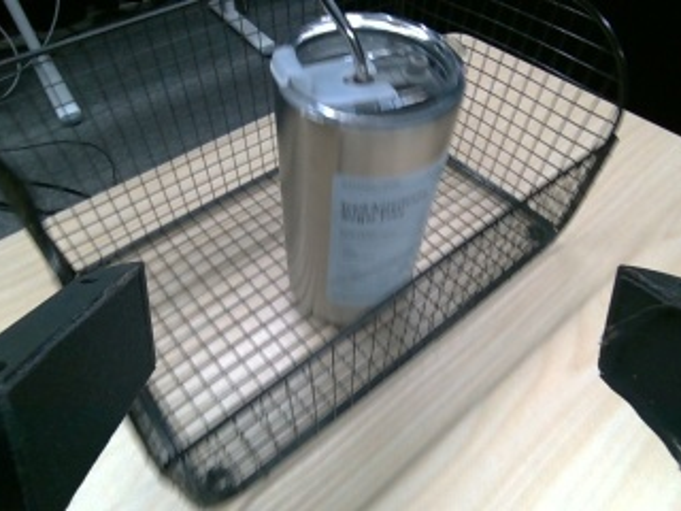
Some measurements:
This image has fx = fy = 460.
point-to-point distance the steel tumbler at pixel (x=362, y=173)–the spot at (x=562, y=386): 0.21 metres.
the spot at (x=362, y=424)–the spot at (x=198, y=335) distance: 0.13 metres.
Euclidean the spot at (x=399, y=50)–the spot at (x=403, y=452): 0.22 metres.
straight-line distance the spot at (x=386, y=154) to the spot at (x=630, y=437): 0.24 metres.
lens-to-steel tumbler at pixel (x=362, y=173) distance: 0.21 metres.
